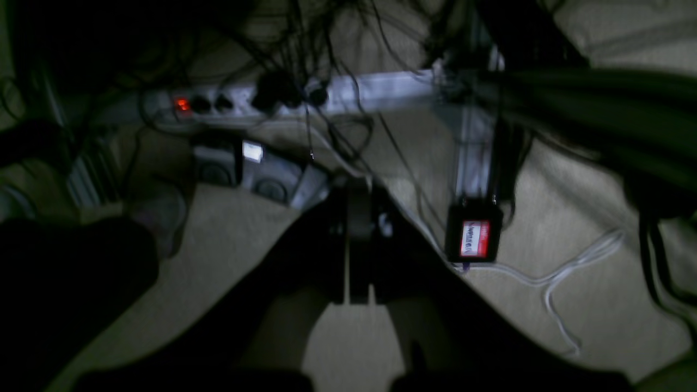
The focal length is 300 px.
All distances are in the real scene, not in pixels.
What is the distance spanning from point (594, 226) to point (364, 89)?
67.4 cm

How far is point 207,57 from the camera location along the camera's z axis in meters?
0.54

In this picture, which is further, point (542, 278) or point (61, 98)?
point (542, 278)

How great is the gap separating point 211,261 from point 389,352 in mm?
564

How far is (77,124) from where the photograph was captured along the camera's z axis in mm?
552

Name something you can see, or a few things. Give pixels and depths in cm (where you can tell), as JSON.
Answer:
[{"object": "carpeted floor", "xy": [228, 256], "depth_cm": 76.1}, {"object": "red label", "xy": [473, 237], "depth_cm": 61.0}, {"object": "grey power strip", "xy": [248, 99], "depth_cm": 49.3}, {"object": "white cable", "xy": [566, 271]}]

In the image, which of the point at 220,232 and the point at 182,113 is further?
the point at 220,232

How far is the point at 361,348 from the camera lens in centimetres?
86.9

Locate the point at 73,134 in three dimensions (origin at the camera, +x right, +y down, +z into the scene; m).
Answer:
(-0.541, -0.124, 0.562)

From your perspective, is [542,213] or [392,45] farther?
[542,213]

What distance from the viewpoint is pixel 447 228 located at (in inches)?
25.24

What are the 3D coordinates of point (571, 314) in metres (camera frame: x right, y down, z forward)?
(0.623, 0.331, 0.841)

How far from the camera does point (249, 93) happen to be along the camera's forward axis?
0.49 metres

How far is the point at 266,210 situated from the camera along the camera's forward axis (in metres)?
0.70

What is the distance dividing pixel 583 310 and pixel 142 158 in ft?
3.93

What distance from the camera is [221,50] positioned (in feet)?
1.76

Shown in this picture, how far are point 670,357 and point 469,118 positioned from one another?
1025 millimetres

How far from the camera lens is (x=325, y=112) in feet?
1.67
